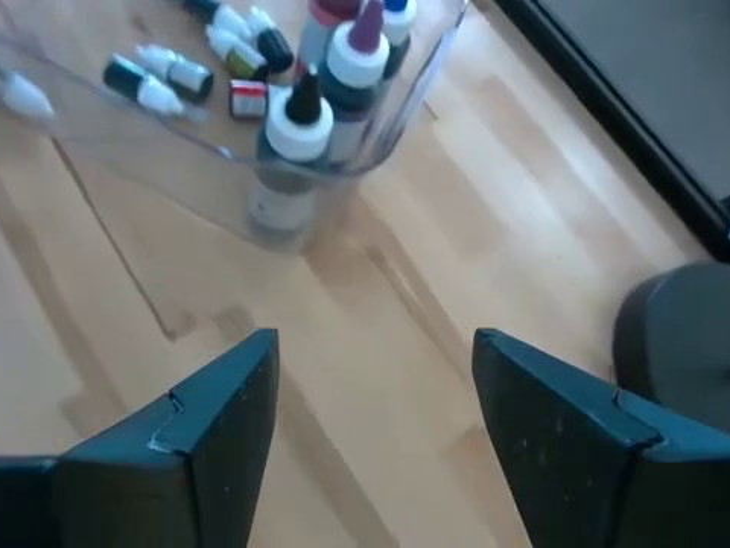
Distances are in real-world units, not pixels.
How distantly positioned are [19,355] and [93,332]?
0.034m

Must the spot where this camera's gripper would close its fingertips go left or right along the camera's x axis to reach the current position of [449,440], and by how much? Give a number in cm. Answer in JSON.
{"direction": "right", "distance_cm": 4.1}

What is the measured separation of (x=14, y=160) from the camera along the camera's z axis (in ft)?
0.858

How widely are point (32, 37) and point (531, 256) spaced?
34.6 centimetres

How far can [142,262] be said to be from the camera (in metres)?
0.262

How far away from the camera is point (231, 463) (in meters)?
0.072

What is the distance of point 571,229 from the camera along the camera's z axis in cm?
35.5

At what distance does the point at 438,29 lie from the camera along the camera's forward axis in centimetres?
39.0

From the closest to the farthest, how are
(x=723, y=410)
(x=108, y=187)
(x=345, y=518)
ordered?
(x=345, y=518), (x=108, y=187), (x=723, y=410)

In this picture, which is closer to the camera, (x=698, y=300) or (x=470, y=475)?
(x=470, y=475)

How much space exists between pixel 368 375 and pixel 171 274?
122 millimetres

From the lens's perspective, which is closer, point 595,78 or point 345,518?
point 345,518

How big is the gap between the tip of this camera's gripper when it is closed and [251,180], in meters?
0.149

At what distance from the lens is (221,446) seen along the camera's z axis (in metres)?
0.067

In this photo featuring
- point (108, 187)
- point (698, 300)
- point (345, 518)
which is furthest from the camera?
point (698, 300)

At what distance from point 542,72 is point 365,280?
245mm

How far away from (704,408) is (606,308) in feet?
0.260

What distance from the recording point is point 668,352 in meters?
0.307

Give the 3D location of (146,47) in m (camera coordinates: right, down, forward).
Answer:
(-0.132, -0.137, 0.291)

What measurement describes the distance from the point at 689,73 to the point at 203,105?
7.393 ft

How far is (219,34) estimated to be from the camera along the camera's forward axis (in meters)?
0.314

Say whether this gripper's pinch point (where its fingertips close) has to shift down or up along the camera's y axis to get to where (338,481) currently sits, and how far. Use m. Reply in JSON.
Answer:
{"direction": "down", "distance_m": 0.088}

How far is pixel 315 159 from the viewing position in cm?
21.4

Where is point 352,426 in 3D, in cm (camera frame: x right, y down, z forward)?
(-0.7, 8.1, 26.3)

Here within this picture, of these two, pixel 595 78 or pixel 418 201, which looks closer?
pixel 418 201

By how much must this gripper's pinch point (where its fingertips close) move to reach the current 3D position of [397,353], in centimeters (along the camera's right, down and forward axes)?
(1.3, 2.8, 17.6)

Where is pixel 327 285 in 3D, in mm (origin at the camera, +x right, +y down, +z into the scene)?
(-22, 7, 288)
